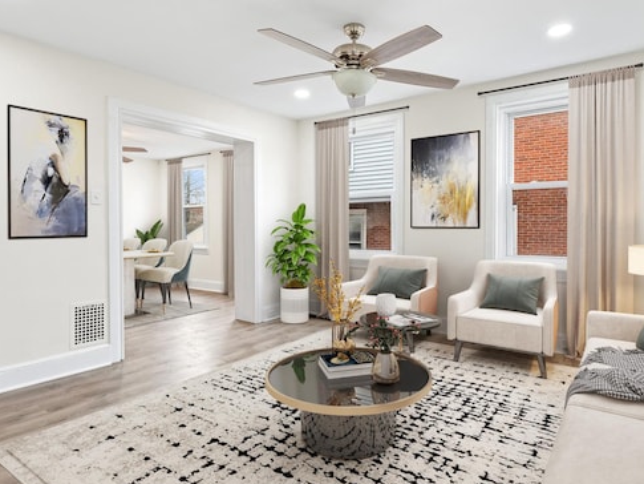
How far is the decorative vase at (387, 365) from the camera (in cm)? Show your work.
Edge pixels: (385, 351), (385, 384)
Physical span: about 17.9 cm
Span in pixels = 384 - 351 = 33 px
Focal length: about 410 px
Depth = focal length * physical span / span in pixels = 410 * 17.9 / 33 = 222.4 cm
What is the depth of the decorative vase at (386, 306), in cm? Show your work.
Edge pixels: (386, 293), (386, 319)
Physical span: about 21.9 cm
Span in pixels = 319 - 293 = 26 px
Depth = focal length * physical span / span in pixels = 410 * 21.9 / 26 = 345.3 cm
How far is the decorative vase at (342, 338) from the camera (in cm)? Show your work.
Edge pixels: (342, 321), (342, 351)
Physical span: about 18.6 cm
Span in pixels = 351 - 321 = 30 px
Depth = focal length * physical span / span in pixels = 410 * 18.6 / 30 = 254.2 cm
